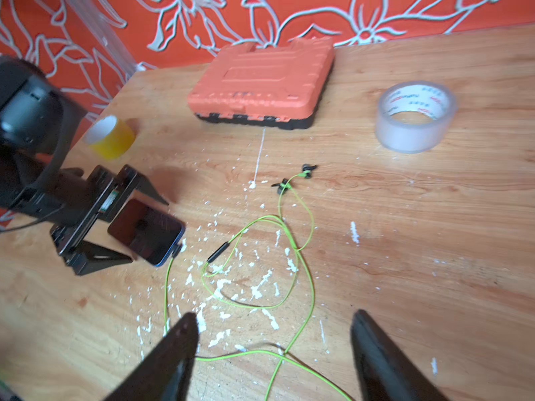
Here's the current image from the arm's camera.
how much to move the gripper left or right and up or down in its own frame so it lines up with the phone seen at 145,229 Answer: Left 23.0cm / down 13.4cm.
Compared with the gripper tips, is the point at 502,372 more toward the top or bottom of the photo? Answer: Bottom.
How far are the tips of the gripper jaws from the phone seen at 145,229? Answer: 37.3cm.
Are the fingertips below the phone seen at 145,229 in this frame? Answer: Yes.
